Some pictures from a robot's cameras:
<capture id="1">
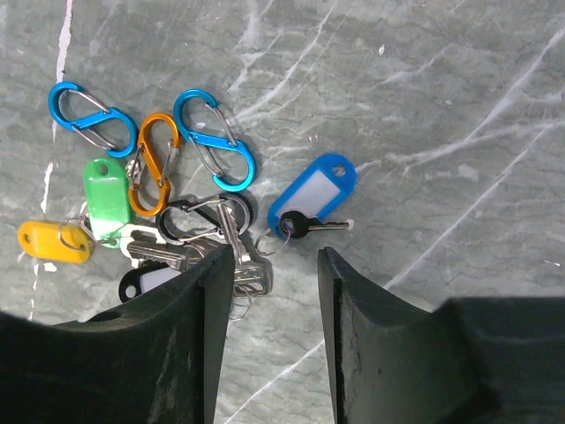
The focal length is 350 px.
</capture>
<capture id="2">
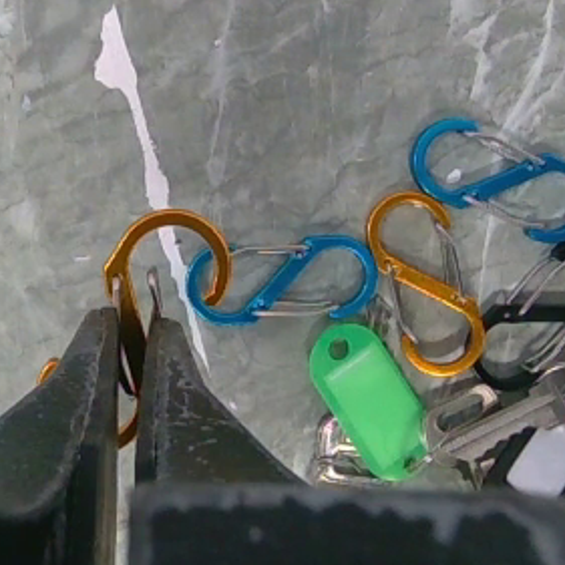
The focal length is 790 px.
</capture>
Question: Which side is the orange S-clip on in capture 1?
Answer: left

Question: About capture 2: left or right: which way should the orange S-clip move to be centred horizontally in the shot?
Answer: left

